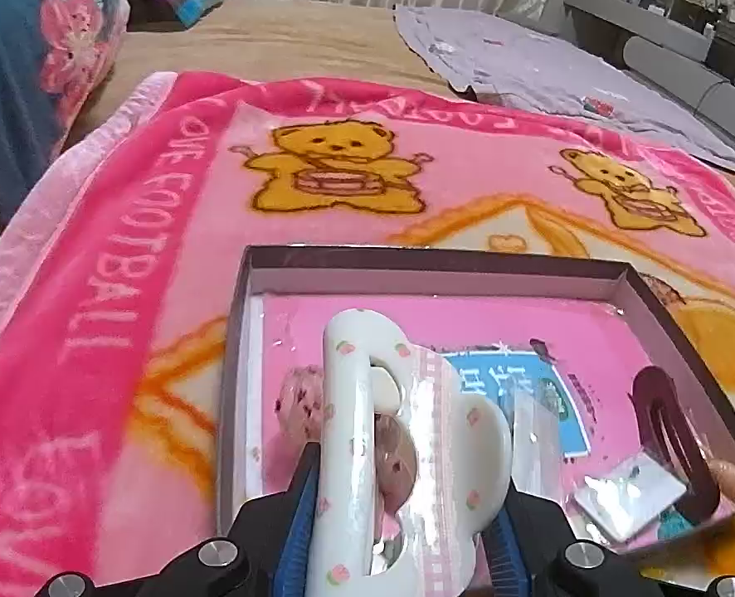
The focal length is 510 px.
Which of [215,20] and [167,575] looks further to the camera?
[215,20]

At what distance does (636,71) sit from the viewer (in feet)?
6.724

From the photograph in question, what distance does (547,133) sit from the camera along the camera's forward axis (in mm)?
678

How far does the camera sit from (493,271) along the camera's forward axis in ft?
1.211

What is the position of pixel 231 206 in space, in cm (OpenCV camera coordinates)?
(-11.8, -8.1, 42.9)

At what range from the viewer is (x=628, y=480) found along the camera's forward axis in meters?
0.247

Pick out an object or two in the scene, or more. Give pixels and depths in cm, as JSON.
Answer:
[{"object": "pink bear blanket", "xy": [108, 273], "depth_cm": 34.7}, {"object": "shallow grey tray", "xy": [441, 260], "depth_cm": 35.9}]

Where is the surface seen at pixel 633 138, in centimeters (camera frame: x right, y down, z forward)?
(44.7, -28.1, 76.0)

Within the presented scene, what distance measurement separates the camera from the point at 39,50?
33.3cm

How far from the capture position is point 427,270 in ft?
1.184

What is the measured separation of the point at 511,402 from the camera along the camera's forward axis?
0.915 ft

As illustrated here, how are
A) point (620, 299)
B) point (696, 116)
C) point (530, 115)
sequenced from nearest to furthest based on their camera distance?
point (620, 299), point (530, 115), point (696, 116)

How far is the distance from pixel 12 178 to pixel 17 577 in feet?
0.985

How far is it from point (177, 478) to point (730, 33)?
263.5 cm

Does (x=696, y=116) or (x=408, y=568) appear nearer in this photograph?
(x=408, y=568)

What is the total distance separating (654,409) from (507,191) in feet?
0.986

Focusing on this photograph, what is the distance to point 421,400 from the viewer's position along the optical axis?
10.8 centimetres

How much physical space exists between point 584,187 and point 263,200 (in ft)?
1.235
